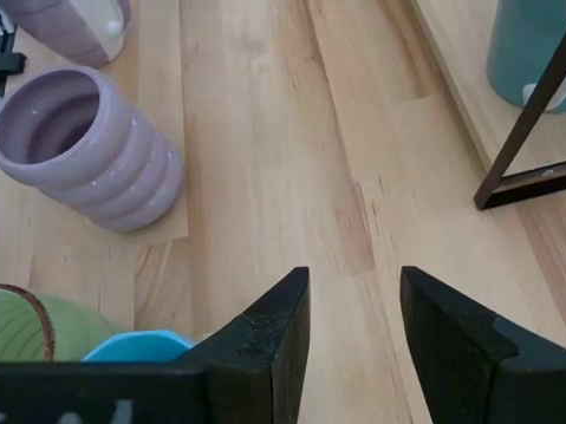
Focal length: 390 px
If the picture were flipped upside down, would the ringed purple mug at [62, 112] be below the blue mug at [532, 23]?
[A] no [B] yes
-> A
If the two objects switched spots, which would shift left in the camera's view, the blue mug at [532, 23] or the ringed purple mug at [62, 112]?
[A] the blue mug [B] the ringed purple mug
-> A
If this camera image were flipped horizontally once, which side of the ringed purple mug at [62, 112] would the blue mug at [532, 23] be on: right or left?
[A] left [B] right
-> A
